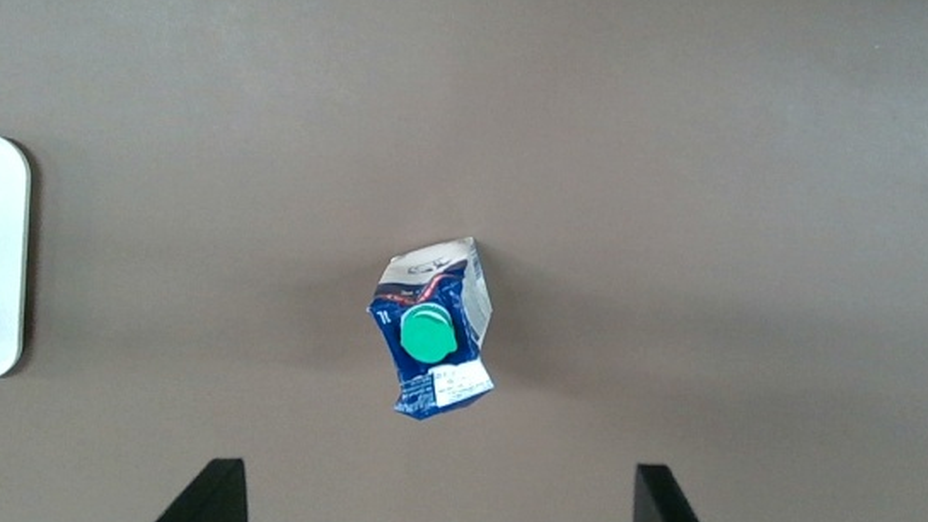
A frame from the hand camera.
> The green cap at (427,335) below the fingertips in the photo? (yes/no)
No.
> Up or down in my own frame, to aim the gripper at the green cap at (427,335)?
Down.
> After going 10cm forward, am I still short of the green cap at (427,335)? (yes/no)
Yes.
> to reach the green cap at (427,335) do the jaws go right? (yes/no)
No.
